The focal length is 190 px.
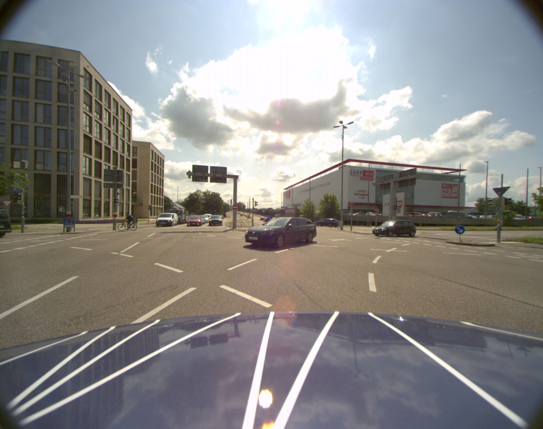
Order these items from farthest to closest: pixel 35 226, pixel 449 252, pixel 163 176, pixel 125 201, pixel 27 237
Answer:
pixel 163 176, pixel 125 201, pixel 35 226, pixel 27 237, pixel 449 252

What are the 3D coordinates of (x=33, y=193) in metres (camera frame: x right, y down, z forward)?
(-35.65, -3.43, 28.40)

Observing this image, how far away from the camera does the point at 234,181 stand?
20745 mm

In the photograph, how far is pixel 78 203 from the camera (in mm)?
29828

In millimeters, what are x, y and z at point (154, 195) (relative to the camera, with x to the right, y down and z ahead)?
(-37969, -6743, 61150)

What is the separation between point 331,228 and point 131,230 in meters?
24.0

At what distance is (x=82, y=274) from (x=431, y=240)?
19.6 metres

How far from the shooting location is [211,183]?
68.5 ft

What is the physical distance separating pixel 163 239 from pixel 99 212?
111ft

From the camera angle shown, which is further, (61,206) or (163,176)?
(163,176)

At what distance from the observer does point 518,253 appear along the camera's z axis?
9631mm

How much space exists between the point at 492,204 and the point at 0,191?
145ft

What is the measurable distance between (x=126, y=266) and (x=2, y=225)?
43.6 ft

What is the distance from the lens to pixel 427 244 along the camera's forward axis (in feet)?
39.7

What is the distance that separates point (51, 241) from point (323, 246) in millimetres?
15869

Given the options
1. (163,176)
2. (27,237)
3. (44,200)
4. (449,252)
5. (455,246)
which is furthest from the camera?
(163,176)

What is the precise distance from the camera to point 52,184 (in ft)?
95.0

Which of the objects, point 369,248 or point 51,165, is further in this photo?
point 51,165

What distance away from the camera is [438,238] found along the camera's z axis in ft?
53.2

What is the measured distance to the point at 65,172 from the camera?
2936 cm

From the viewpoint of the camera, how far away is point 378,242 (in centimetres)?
1242

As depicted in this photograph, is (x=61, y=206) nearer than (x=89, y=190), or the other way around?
(x=61, y=206)

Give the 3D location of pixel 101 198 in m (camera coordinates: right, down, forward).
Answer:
(-31.57, -3.34, 35.08)
